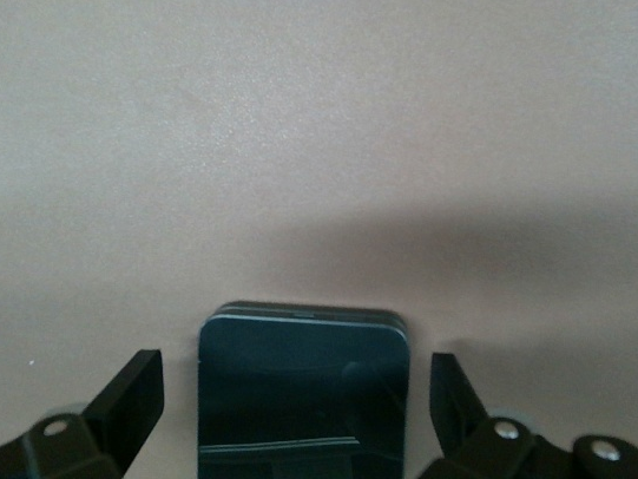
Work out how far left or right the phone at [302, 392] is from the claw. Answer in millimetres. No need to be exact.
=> Lining my fingers up with the phone at [302, 392] takes a sideways move of 1 millimetre to the right.
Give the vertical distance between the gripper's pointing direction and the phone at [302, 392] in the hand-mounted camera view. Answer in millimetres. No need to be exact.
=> Relative to where the jaws point in the wrist view, the phone at [302, 392] is 5 millimetres down.
